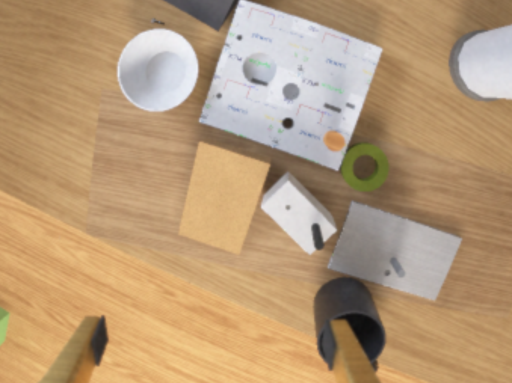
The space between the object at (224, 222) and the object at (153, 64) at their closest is 0.049 m.
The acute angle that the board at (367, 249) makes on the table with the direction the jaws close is 15°.
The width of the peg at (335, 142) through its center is 0.021 m.
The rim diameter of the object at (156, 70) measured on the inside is 0.093 m.
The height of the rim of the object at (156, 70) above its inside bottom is 0.039 m.
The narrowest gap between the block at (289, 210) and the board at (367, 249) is 0.018 m.
